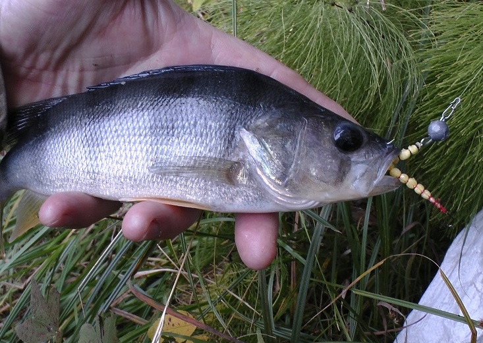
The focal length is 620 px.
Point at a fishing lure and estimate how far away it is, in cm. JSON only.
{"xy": [413, 149], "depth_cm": 24.4}
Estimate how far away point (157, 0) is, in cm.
32.4
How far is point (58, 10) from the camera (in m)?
0.297
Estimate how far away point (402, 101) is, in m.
0.309
